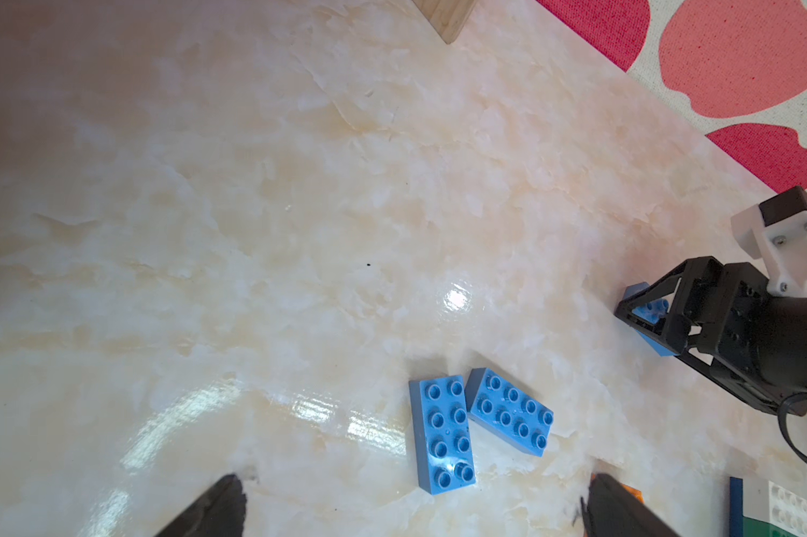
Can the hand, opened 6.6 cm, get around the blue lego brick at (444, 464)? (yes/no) Yes
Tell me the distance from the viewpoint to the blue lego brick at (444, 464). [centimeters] Roughly 22.3 cm
